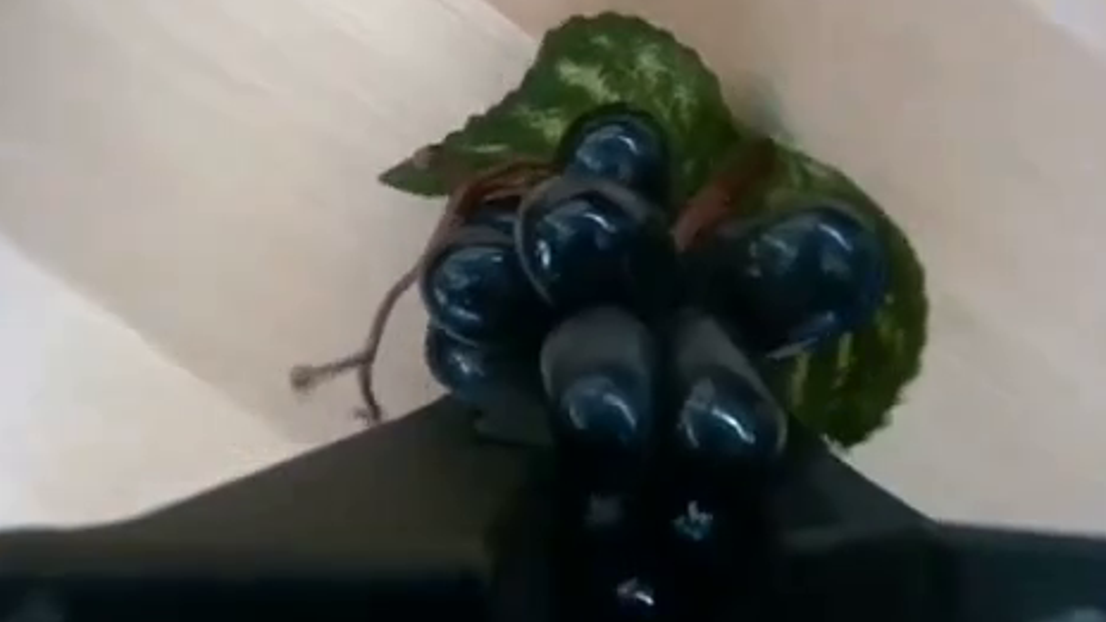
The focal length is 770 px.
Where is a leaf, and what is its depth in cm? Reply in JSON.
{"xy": [609, 60], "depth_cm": 11.3}
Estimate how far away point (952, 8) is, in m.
0.11
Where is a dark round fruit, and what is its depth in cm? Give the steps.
Location: (594, 234)
Opposite edges: (517, 241), (674, 250)
Apparent span = √((674 − 517)² + (250 − 241)²) = 157 px
Real span ≈ 1.8 cm
Depth = focal length × real span / apparent span = 770 × 1.8 / 157 = 8.8 cm
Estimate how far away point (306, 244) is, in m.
0.14
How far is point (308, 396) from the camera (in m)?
0.15
